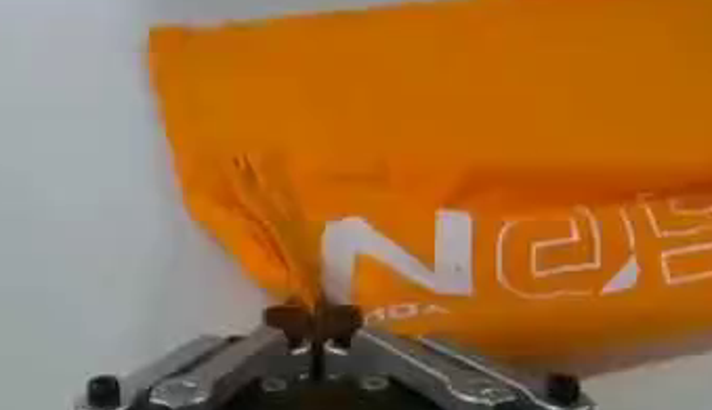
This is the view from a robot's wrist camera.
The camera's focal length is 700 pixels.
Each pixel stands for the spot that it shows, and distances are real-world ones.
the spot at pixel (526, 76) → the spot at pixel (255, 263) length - 21 centimetres
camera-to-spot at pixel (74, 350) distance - 24 centimetres
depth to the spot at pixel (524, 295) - 24 centimetres
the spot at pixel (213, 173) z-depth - 31 centimetres
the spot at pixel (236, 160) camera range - 31 centimetres
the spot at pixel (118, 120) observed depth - 36 centimetres
